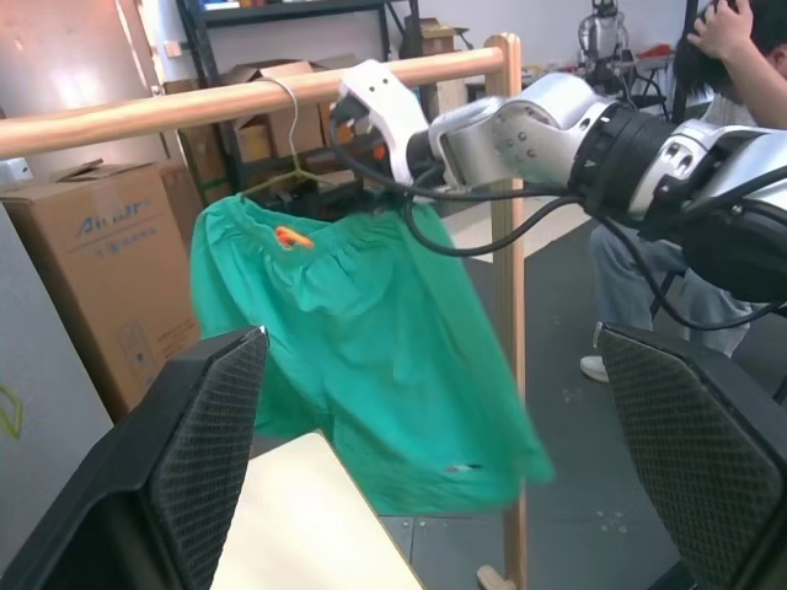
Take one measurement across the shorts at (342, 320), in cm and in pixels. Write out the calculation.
Actual size ≈ 32.8 cm
Endpoints: (295, 216), (430, 513)
Apparent size = √((430 - 295)² + (513 - 216)²) = 326 px
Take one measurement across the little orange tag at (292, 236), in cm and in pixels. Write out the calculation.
Actual size ≈ 3.2 cm
Endpoints: (276, 236), (310, 238)
Apparent size = √((310 - 276)² + (238 - 236)²) = 34 px
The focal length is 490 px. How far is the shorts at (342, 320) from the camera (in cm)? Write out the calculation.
Distance from the camera = focal length · actual size / apparent size = 490 · 32.8 / 326 = 49.3 cm
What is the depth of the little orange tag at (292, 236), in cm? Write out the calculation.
Distance from the camera = focal length · actual size / apparent size = 490 · 3.2 / 34 = 46.1 cm
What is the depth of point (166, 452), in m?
0.061
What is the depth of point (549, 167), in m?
0.307
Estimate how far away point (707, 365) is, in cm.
7.2
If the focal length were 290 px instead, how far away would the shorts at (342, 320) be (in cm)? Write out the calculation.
Distance from the camera = focal length · actual size / apparent size = 290 · 32.8 / 326 = 29.2 cm
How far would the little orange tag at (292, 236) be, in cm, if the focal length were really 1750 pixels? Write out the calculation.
Distance from the camera = focal length · actual size / apparent size = 1750 · 3.2 / 34 = 164.7 cm
